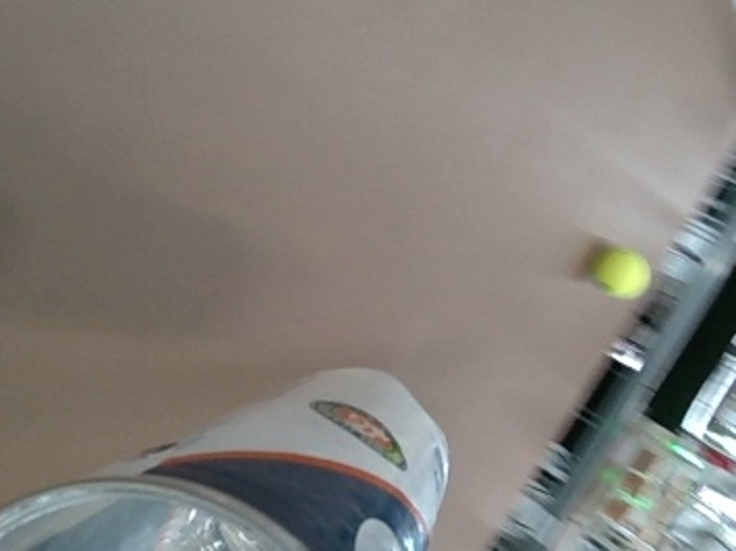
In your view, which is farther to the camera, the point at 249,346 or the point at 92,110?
the point at 249,346

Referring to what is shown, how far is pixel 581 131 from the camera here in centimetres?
79.0

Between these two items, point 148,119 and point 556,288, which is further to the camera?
point 556,288

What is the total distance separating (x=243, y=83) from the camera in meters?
0.43

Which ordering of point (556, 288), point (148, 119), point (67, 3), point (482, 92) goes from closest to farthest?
point (67, 3) → point (148, 119) → point (482, 92) → point (556, 288)

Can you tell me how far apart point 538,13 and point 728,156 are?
84.6cm

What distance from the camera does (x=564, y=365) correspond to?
1.20 meters

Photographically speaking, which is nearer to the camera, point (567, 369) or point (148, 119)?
point (148, 119)

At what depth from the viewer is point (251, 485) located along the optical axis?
13.5cm

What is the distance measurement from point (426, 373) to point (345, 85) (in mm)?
389

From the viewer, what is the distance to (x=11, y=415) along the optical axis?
1.385 ft

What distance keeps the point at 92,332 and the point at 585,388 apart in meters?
1.11

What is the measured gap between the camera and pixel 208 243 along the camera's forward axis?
0.47 metres

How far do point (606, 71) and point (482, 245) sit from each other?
0.21 metres

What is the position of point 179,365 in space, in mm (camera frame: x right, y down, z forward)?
(-115, 56, 503)

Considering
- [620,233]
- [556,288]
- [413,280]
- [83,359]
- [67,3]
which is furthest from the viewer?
[620,233]

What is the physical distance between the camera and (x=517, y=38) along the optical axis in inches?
24.03

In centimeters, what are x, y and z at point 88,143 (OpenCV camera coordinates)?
(-12.4, -5.8, 37.7)

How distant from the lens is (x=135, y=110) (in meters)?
0.39

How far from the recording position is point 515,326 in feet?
3.08

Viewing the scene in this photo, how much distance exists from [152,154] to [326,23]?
0.12 m

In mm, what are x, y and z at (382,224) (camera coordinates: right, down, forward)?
(12, -36, 601)

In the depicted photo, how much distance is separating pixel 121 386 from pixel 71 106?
0.581 feet
